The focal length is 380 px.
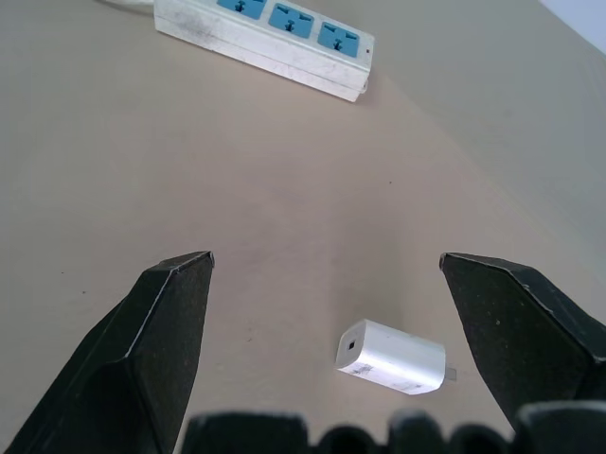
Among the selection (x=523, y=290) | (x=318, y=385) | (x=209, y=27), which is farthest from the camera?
(x=209, y=27)

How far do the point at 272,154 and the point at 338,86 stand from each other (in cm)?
9.0

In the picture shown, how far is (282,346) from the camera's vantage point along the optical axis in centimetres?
21.5

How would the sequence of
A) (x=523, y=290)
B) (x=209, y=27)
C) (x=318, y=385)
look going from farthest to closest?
(x=209, y=27)
(x=318, y=385)
(x=523, y=290)

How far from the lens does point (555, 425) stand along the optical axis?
0.048 metres

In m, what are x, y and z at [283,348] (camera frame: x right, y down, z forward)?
(-0.008, 0.070, 0.214)

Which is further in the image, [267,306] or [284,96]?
[284,96]

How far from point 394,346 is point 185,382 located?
14.8cm

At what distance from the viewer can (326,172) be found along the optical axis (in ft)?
0.957

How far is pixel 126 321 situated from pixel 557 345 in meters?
0.073

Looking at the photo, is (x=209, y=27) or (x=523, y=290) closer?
(x=523, y=290)

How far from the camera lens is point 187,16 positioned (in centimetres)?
28.1

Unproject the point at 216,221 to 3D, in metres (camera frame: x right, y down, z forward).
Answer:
(-0.052, -0.003, 0.240)

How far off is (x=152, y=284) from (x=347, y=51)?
0.935 feet

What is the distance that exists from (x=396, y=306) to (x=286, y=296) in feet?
0.249

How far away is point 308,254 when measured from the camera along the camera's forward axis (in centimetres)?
25.0

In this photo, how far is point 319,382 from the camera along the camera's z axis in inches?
8.31

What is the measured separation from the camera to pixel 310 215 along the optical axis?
266 millimetres

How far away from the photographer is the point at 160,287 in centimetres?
7.1

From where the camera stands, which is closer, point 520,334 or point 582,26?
point 520,334

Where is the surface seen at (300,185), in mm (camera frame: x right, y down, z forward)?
(2, -30, 278)

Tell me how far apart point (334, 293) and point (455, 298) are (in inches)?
5.83

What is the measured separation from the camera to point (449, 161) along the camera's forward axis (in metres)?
0.345
